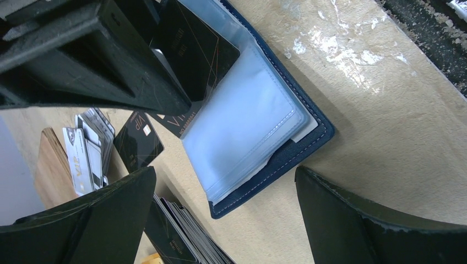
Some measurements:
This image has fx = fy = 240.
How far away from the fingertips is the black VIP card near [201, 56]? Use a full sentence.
Measured at the fingertips, my distance to the black VIP card near [201, 56] is 7.5 centimeters.
